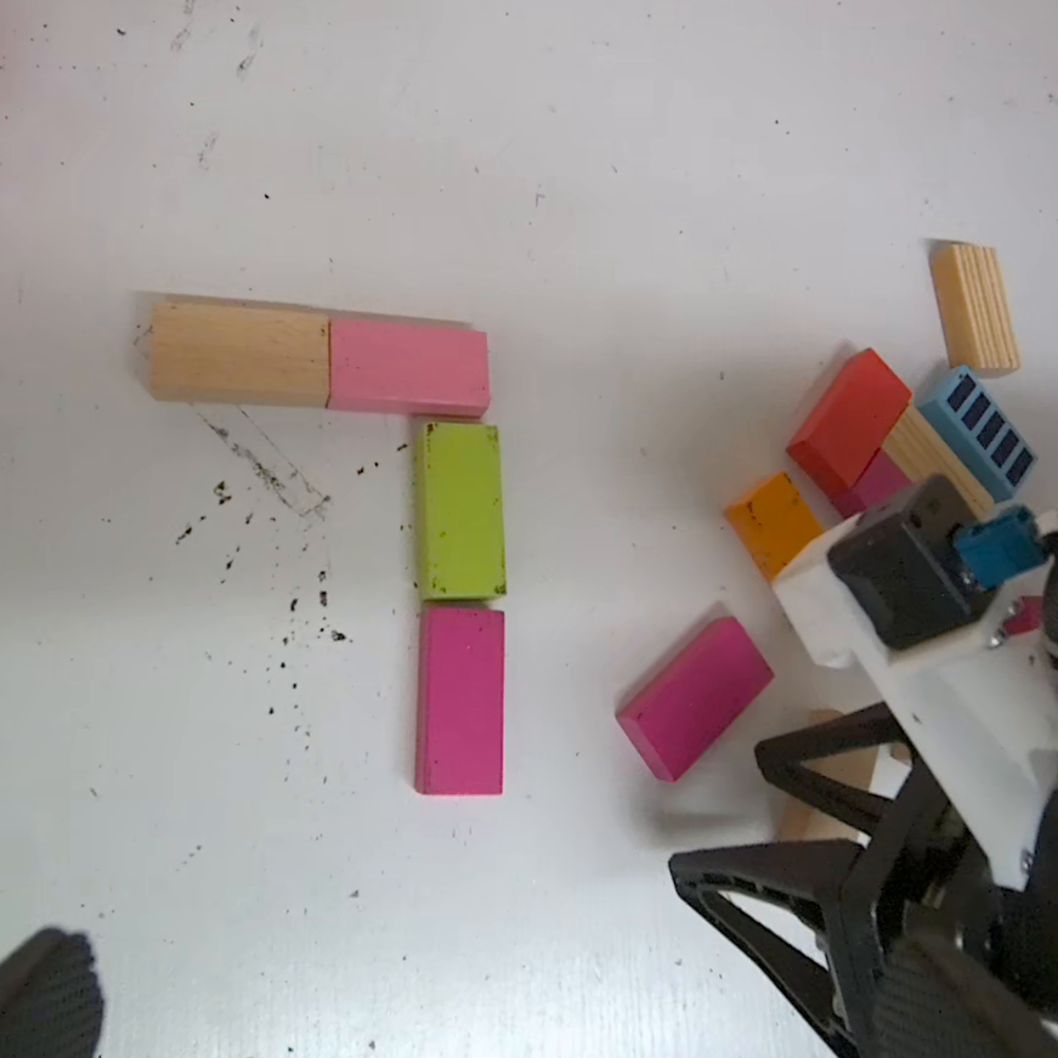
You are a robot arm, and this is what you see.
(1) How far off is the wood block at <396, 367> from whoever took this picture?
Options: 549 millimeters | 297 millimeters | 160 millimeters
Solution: 297 millimeters
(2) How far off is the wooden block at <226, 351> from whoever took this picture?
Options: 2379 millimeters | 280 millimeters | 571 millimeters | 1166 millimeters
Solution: 280 millimeters
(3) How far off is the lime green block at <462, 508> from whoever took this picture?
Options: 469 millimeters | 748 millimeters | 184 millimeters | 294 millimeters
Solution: 294 millimeters
